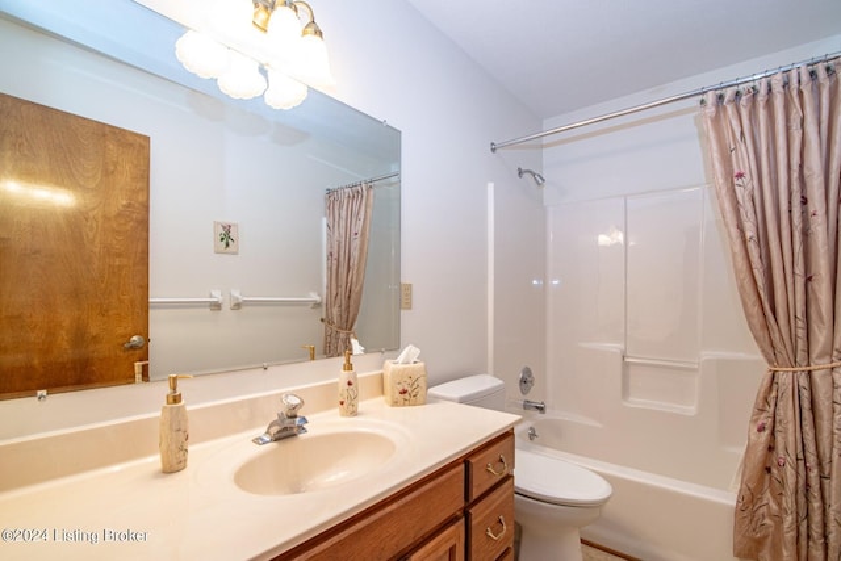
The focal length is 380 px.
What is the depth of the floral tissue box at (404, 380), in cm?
125.3
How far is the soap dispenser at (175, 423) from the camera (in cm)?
76.8
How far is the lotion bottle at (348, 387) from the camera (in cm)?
113.9
